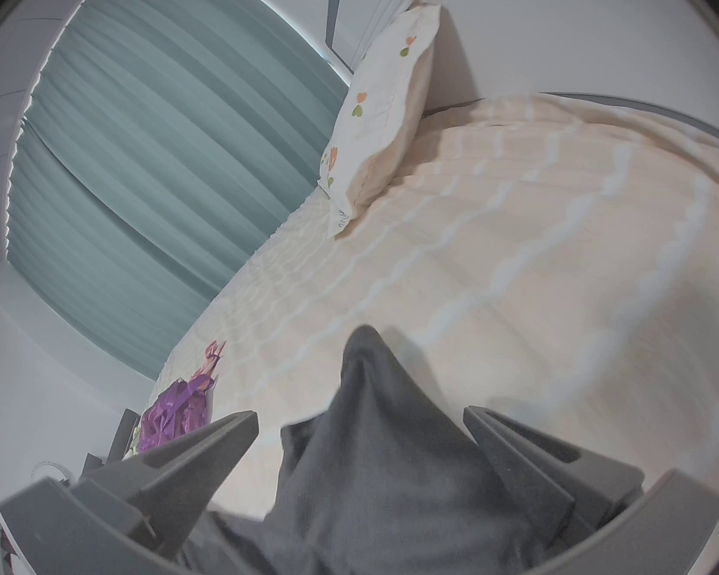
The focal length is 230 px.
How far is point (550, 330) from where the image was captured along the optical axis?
0.325 ft

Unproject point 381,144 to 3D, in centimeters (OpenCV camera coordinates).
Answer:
(3.4, -21.5, 30.8)

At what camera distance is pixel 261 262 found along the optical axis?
2.429ft

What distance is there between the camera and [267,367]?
26.3 centimetres

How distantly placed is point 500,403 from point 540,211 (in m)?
0.150

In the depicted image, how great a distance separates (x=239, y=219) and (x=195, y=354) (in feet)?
3.033

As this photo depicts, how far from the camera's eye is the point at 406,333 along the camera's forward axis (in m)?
0.163

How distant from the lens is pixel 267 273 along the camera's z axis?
0.566 metres

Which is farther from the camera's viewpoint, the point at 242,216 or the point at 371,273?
the point at 242,216

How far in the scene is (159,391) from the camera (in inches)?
32.83

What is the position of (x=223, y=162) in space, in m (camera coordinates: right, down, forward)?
(-0.764, -0.720, 1.070)

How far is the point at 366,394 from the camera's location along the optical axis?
12.8 cm

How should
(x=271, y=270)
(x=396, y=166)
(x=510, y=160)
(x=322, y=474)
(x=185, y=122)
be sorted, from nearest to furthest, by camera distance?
1. (x=322, y=474)
2. (x=510, y=160)
3. (x=396, y=166)
4. (x=271, y=270)
5. (x=185, y=122)

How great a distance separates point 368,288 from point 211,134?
139.6cm

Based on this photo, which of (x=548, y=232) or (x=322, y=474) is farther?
(x=548, y=232)

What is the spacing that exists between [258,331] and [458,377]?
33.0 cm

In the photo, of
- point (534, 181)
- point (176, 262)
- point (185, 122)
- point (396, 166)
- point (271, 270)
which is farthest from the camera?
point (176, 262)

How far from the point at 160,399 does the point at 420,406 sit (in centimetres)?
57.8

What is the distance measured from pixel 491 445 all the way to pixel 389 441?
0.057 m

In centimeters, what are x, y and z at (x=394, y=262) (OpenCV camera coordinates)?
(3.5, -2.6, 22.8)

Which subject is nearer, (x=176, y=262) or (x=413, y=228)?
(x=413, y=228)

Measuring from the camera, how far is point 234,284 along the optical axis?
0.869 m

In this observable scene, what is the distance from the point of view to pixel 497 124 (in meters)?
0.259
